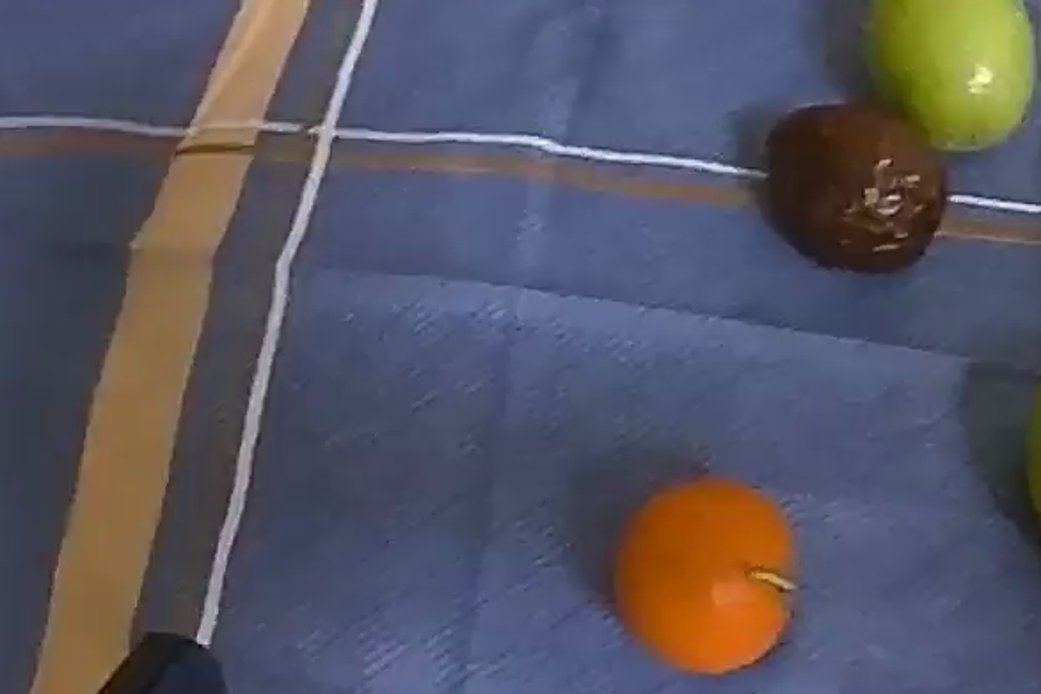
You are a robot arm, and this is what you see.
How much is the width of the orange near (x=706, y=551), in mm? Just about 31 mm.
